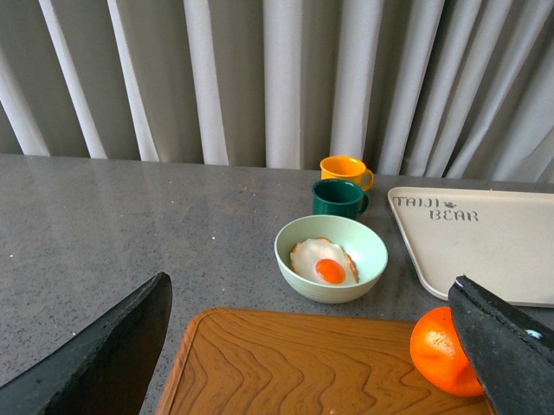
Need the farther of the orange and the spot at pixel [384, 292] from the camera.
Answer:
The spot at pixel [384, 292]
